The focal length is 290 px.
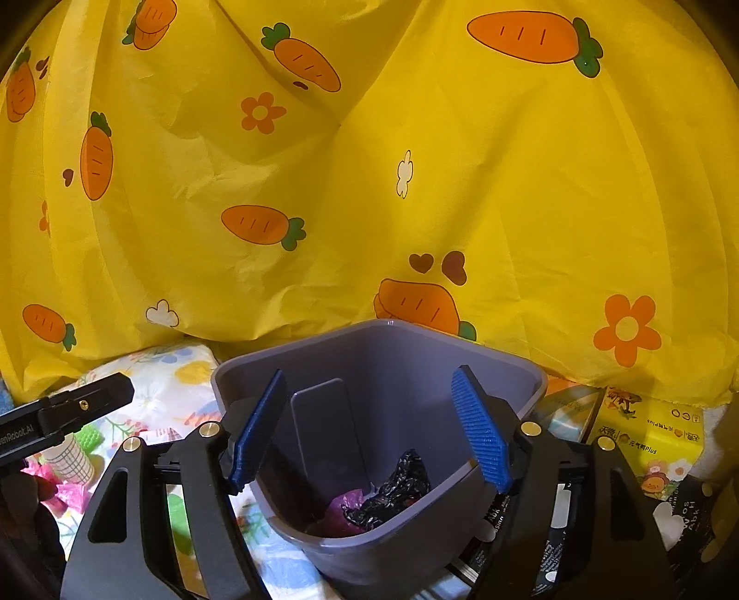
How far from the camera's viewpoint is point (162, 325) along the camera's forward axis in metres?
0.417

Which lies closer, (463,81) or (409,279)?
(463,81)

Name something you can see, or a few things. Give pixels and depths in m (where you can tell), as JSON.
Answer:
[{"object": "yellow tissue pack", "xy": [647, 439]}, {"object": "small trash bin", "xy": [384, 466], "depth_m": 0.373}, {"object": "crumpled black wrapper", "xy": [396, 489], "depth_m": 0.319}]

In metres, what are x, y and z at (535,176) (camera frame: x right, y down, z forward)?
(0.182, -0.136, 0.248)

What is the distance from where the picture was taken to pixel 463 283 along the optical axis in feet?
1.284

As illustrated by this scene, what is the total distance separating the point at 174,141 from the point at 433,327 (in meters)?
0.612

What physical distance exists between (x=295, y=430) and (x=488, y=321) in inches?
11.53

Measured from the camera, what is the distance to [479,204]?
32.0 centimetres

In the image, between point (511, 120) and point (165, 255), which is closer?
point (511, 120)

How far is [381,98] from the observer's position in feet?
1.229

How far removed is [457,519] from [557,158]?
331mm

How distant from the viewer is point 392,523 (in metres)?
0.095

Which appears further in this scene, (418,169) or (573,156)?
(418,169)

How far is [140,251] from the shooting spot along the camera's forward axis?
0.370 metres

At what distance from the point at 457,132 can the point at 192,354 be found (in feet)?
1.760

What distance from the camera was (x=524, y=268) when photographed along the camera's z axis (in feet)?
0.996

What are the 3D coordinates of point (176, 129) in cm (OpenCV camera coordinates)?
(-37.6, -34.1, 38.9)

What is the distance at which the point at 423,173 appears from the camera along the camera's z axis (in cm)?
35.6
